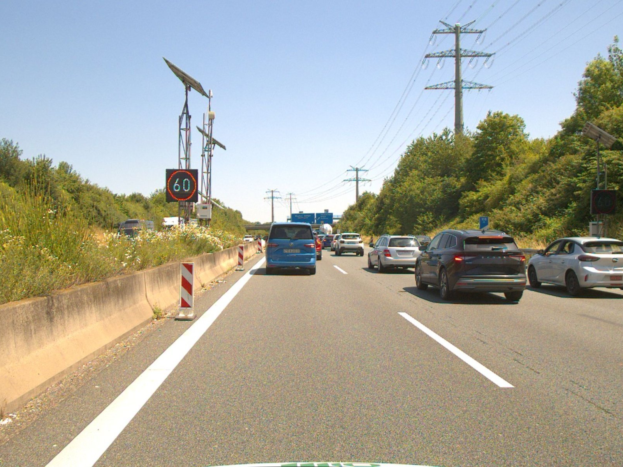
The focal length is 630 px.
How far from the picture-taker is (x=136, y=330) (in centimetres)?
942

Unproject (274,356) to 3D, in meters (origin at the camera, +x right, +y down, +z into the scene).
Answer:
(-0.46, 1.45, 7.79)

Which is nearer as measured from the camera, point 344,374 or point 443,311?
point 344,374

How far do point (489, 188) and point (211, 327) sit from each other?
55843 mm

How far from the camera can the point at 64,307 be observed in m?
6.96

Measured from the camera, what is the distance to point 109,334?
26.9ft

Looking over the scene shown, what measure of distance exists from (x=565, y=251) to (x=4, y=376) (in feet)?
48.8

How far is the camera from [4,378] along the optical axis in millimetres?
5286

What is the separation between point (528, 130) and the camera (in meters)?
70.2

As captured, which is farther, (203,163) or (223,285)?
(203,163)

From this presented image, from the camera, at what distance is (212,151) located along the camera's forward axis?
27283 millimetres

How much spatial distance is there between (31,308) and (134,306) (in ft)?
12.7

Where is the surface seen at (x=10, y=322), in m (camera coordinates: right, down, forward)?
(-2.71, 0.76, 5.60)

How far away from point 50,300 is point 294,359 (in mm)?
2833

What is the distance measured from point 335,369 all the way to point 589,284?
10574 mm

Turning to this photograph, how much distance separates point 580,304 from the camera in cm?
1378

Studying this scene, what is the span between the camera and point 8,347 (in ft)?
18.2

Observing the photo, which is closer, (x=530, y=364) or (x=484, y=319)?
(x=530, y=364)

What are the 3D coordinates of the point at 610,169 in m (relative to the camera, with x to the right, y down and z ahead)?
(16.64, -3.38, 35.38)

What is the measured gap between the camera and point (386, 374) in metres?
6.79

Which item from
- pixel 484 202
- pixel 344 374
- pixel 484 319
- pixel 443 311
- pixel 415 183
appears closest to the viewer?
pixel 344 374

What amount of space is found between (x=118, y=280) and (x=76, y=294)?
187 cm

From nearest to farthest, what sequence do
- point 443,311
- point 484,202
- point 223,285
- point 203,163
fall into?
point 443,311 < point 223,285 < point 203,163 < point 484,202
